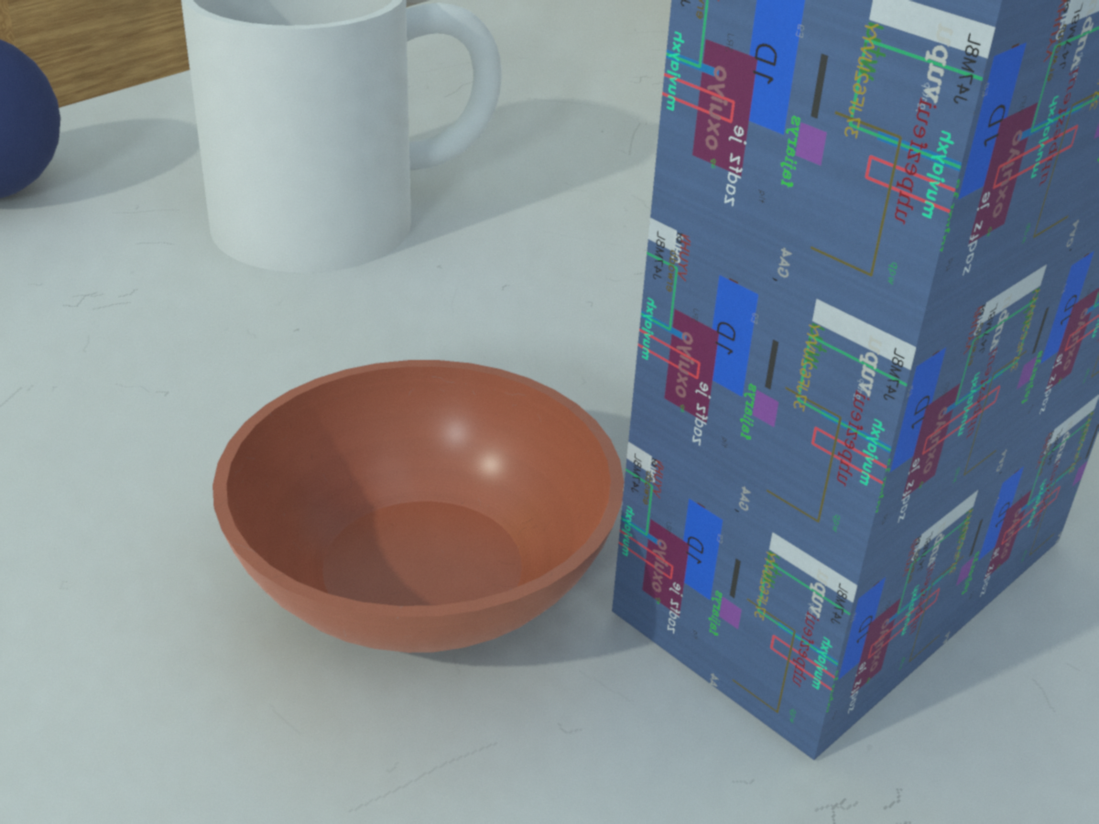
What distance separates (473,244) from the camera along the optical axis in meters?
0.446

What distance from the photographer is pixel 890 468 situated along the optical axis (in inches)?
8.89

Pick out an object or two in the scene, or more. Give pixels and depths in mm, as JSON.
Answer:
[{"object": "bowl", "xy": [418, 502], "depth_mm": 327}]

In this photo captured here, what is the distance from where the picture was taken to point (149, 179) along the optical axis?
1.559 feet

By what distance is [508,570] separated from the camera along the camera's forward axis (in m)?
0.308

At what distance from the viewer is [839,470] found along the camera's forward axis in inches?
9.16

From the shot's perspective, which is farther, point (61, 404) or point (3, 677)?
point (61, 404)

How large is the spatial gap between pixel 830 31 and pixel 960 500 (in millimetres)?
106

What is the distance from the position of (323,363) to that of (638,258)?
0.120 meters

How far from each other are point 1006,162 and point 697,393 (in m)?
0.075

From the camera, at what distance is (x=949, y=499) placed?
0.255 metres

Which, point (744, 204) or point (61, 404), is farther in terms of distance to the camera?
point (61, 404)

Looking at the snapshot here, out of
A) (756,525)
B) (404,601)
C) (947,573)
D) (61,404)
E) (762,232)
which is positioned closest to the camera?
(762,232)

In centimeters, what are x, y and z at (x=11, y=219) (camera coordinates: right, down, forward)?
(-18.5, -6.6, 44.6)

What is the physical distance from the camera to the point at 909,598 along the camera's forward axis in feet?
0.872

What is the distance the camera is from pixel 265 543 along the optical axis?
294 millimetres

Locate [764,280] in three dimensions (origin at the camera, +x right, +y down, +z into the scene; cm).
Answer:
(3.8, -2.3, 22.8)

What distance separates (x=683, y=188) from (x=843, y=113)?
1.51 inches
